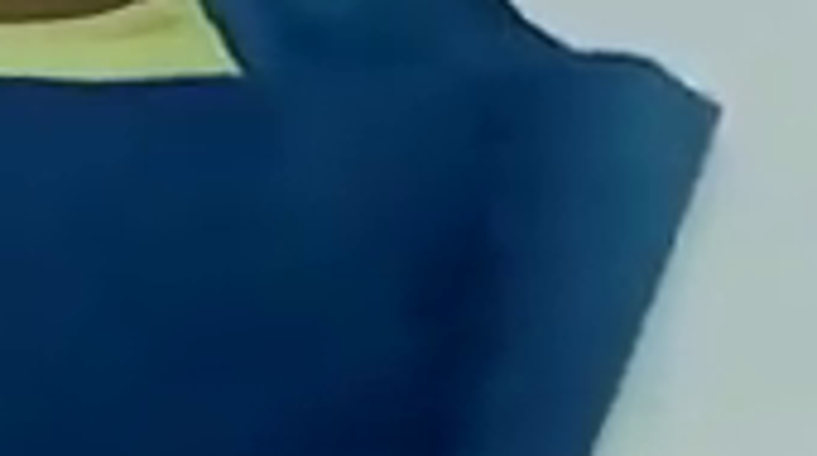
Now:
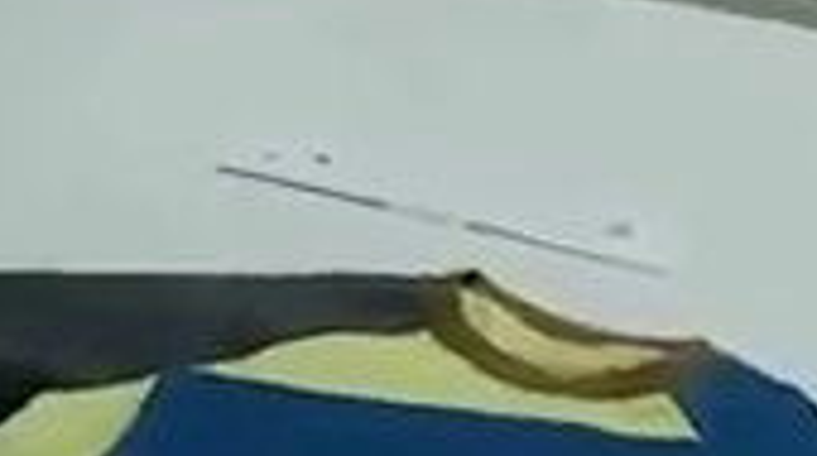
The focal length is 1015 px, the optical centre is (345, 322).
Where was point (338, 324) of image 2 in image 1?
out of view
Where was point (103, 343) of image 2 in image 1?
out of view
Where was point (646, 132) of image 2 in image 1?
out of view
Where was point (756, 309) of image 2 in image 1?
out of view
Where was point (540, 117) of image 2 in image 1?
out of view
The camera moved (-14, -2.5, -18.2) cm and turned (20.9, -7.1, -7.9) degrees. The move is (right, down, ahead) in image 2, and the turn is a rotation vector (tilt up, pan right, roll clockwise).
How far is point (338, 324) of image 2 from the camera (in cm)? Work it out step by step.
Match in image 1: out of view, so can't triangulate
Depth by eye ~ 47.6 cm
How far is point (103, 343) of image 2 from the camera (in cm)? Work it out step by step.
Match in image 1: out of view, so can't triangulate
Depth by eye ~ 46.8 cm
